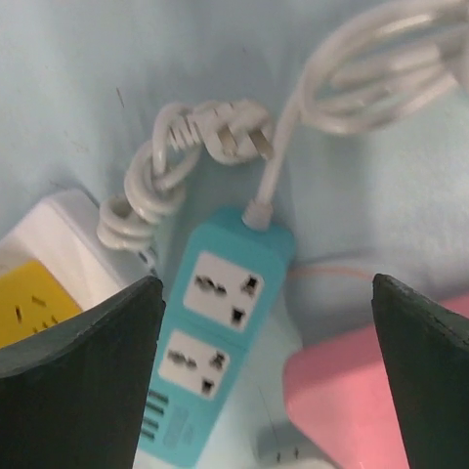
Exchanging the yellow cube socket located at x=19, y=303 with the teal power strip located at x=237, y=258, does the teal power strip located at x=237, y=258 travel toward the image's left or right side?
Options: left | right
left
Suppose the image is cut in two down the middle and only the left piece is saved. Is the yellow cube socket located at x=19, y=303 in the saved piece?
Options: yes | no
yes
